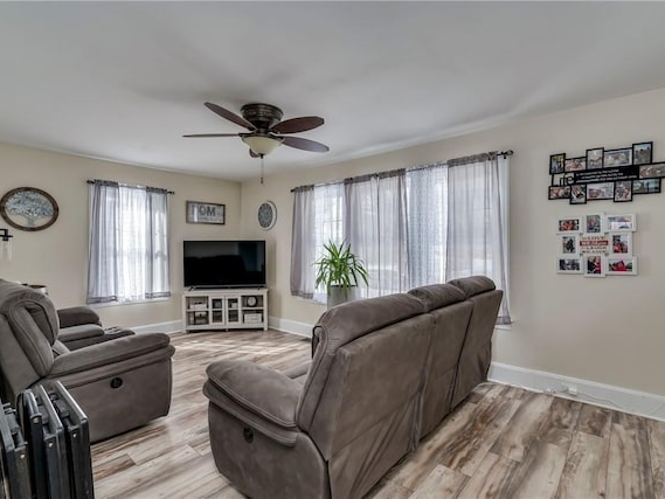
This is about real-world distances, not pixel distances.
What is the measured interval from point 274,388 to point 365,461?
1.87ft

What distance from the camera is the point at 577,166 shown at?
9.71ft

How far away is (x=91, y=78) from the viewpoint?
2524 mm

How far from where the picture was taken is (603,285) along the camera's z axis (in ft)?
9.34

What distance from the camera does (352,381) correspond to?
1.46 m

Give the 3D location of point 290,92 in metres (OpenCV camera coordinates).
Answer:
(-0.31, -1.17, 2.71)

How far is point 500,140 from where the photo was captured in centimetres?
339

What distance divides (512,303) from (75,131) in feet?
14.9

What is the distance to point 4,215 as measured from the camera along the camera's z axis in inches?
159

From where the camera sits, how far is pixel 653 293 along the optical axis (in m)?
2.64

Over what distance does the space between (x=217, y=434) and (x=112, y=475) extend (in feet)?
2.38

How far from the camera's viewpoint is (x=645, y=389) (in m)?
2.68

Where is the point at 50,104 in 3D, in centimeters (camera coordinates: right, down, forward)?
(-227, -117, 298)

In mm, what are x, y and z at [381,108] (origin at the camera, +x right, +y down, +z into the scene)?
(417, -1194, 3032)

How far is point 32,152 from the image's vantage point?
13.9 feet

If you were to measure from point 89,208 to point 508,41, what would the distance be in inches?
192

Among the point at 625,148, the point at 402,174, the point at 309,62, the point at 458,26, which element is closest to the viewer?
the point at 458,26

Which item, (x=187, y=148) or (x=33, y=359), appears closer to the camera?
(x=33, y=359)

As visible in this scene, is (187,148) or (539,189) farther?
(187,148)

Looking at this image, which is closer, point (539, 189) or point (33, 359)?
point (33, 359)

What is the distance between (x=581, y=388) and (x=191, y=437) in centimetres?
308

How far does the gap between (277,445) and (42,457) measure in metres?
0.85

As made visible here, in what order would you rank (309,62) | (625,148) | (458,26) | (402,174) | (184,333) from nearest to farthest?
(458,26)
(309,62)
(625,148)
(402,174)
(184,333)
